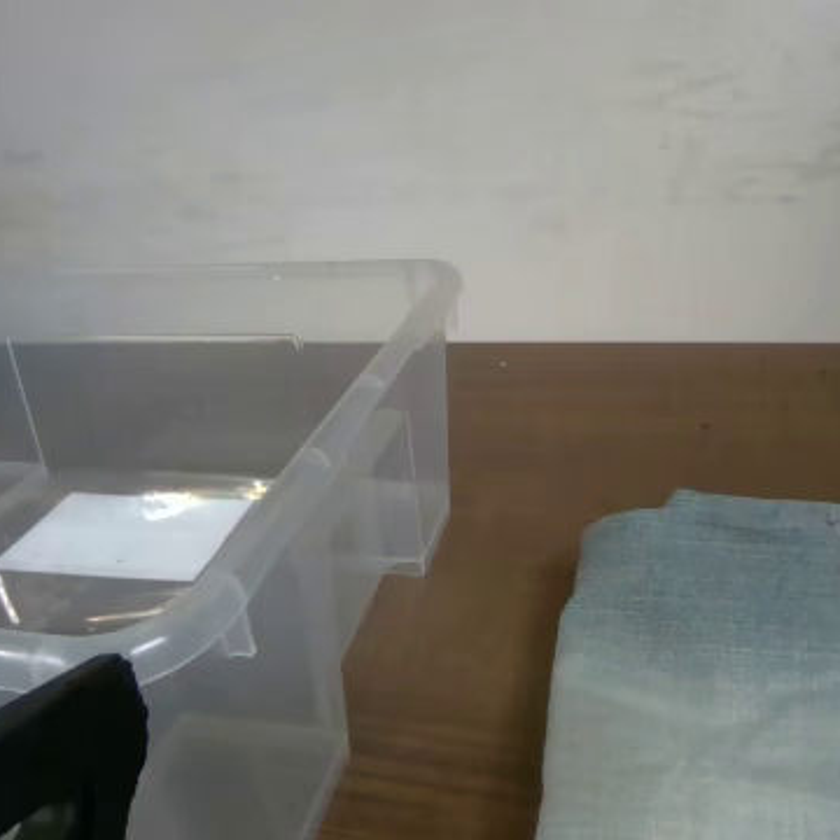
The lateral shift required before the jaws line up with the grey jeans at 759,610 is 9.2 cm right.
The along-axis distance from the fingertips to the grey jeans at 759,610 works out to 14.8 cm.
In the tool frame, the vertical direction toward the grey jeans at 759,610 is down.
